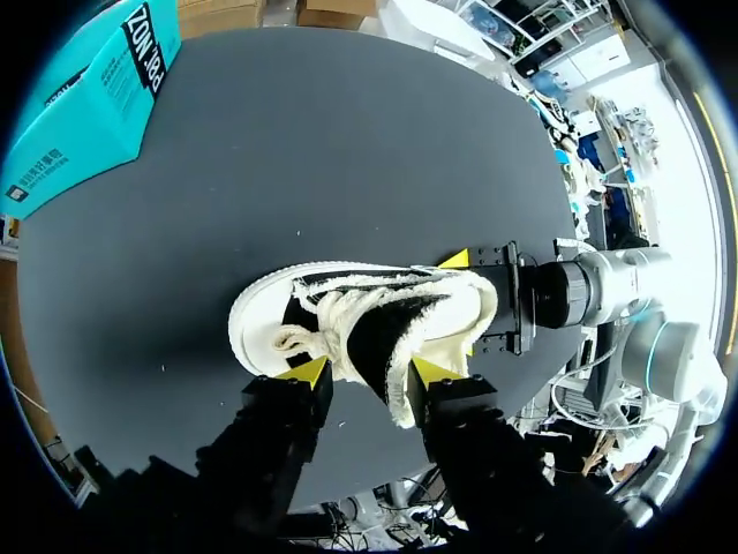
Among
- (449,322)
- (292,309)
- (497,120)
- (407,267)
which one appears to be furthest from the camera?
(497,120)

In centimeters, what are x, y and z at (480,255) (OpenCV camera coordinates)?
(12.5, -1.8, 26.1)

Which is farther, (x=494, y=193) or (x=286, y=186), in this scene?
(x=494, y=193)

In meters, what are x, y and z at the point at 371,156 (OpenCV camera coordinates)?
(0.001, -0.130, 0.254)

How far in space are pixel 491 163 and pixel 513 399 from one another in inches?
15.79

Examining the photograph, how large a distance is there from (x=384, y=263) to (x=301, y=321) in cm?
11.0

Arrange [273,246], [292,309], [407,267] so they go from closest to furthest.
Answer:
[292,309]
[273,246]
[407,267]

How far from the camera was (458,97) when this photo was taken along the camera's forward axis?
0.324 m

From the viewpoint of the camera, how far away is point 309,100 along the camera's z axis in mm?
230

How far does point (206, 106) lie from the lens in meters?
0.184

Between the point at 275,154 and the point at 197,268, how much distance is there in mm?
136

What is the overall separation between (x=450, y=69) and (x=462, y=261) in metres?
0.385

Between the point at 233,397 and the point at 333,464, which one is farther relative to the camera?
the point at 333,464

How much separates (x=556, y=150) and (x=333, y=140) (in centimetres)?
125.6

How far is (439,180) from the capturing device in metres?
0.286

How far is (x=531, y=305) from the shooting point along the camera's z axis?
0.235 meters

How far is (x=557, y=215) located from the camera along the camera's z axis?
413 mm

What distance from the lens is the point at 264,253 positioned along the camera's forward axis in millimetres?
208

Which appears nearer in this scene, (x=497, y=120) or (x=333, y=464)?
(x=333, y=464)

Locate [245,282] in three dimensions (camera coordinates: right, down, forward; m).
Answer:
(-0.114, 0.010, 0.200)

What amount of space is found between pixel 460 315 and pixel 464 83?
0.425 metres

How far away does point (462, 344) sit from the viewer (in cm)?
20.6

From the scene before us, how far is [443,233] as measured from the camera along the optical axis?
282 millimetres
